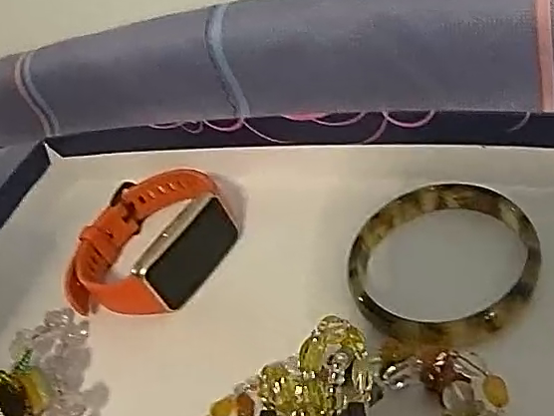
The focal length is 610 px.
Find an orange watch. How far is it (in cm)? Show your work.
Position in the image: (200, 237)
Edge pixels: (100, 307), (210, 178)
Size in the image = sqrt((210 - 100)^2 + (307 - 178)^2) = 170 px
Physical size: about 6.7 cm
Depth = focal length * physical size / size in the image = 610 * 6.7 / 170 = 24.0 cm
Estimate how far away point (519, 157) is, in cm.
19.5
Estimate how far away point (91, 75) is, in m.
0.348
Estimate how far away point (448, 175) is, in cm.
20.9
